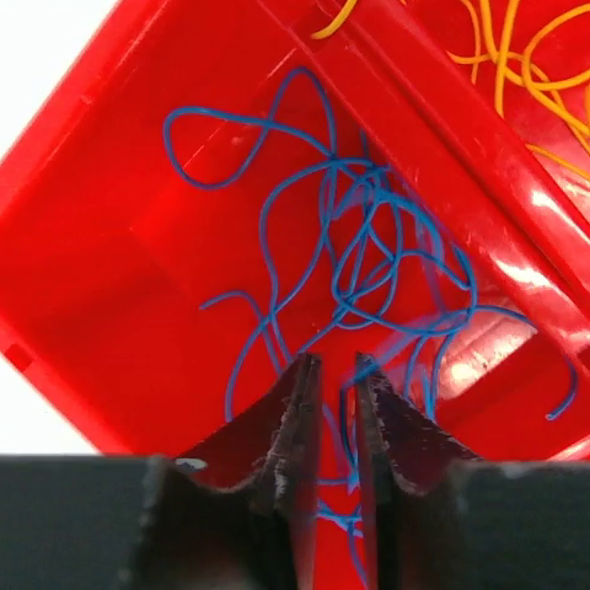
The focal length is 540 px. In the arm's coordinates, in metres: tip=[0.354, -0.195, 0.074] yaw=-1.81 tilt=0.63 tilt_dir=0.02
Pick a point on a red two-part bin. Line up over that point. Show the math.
Red two-part bin: at (81, 258)
Where the gripper would land: (366, 314)
Offset right in the picture: about -0.096 m
Offset up in the picture: about 0.022 m
Picture right, in the arm's axes = (cos(yaw), sin(yaw)) = (cos(-1.81), sin(-1.81)) = (-0.237, -0.972)
Picture up, in the arm's axes = (-sin(yaw), cos(yaw)) = (0.972, -0.237)
Move = offset right * picture right + offset up * picture up = -0.096 * (-0.237, -0.972) + 0.022 * (0.972, -0.237) = (0.044, 0.088) m
New position = tip + move = (0.354, -0.195) + (0.044, 0.088) = (0.398, -0.107) m
Distance to move = sqrt(0.044^2 + 0.088^2) = 0.098 m
Lined up to begin with (within 0.02 m)? 0.098 >= 0.02, so no
